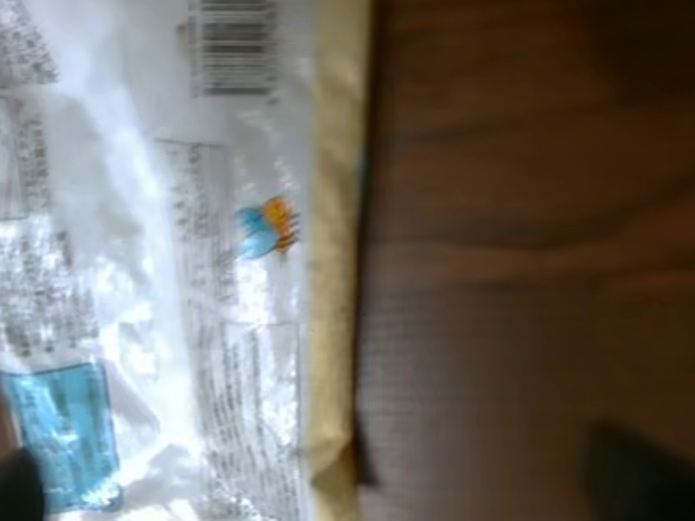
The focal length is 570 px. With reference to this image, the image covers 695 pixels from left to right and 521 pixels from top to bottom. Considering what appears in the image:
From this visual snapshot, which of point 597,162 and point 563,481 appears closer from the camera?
point 597,162

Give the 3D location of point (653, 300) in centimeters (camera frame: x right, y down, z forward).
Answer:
(9.3, 1.2, 18.2)

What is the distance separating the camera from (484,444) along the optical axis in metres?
0.203

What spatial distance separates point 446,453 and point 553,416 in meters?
0.039

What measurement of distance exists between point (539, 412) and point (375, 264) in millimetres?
76

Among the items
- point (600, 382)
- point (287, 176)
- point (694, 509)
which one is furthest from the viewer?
point (600, 382)

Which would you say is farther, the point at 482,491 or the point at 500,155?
the point at 482,491

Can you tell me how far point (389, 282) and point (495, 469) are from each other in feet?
0.262

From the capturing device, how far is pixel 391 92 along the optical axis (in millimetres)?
167

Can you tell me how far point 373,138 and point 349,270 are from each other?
4.0 cm

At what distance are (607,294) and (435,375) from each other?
59mm

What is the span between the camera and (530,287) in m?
0.183

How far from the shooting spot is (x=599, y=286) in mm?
181

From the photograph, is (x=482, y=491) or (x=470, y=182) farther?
(x=482, y=491)

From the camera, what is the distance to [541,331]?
188mm

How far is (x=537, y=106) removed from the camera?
0.544 feet

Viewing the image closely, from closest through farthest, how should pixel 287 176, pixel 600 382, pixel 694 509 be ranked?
pixel 694 509, pixel 287 176, pixel 600 382

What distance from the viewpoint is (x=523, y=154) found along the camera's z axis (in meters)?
0.170

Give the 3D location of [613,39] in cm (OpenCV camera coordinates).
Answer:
(7.0, -5.9, 15.9)

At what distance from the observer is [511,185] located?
173mm

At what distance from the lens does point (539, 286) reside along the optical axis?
0.600ft

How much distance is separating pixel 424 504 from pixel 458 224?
0.108 meters

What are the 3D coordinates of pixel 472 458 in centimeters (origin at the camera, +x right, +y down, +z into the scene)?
(4.4, 7.0, 20.5)
